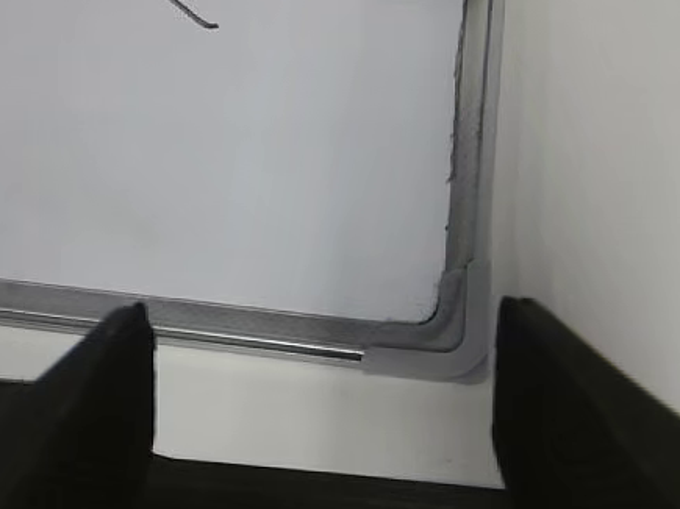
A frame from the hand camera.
the spot at column 577, row 150 camera range (centimeters): 33.4
the spot at column 82, row 247 camera range (centimeters): 33.2
the spot at column 407, row 303 camera range (centimeters): 30.9
the spot at column 429, row 21 camera range (centimeters): 34.5
the spot at column 529, row 397 camera range (centimeters): 10.7
the spot at column 93, row 306 camera range (centimeters): 32.5
